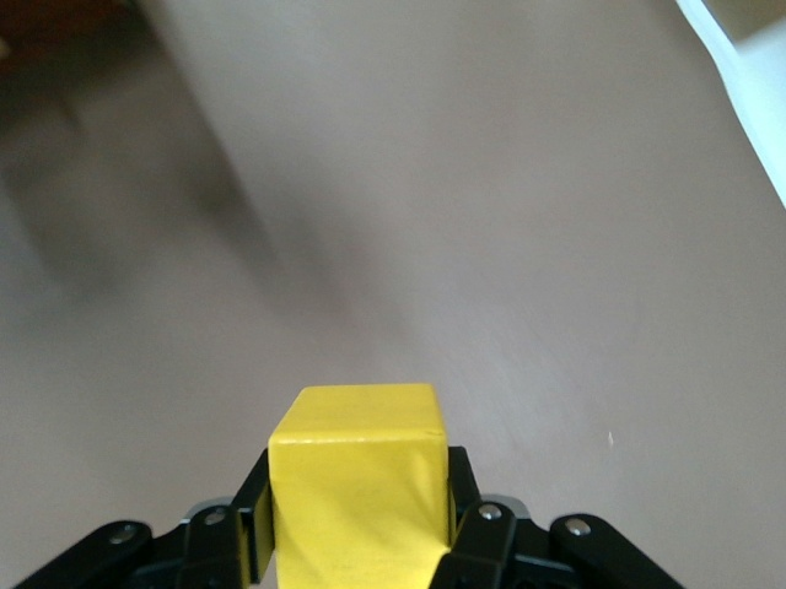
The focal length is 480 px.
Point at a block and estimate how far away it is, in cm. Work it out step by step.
Pixel: (359, 453)
Endpoints: (272, 486), (447, 486)
Span in the image = 447 - 272 = 175 px
True span ≈ 5.0 cm
Distance from the camera = focal length × true span / span in the image = 480 × 5.0 / 175 = 13.7 cm
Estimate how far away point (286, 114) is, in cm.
37.3
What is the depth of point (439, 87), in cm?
37.1
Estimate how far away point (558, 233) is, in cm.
37.4
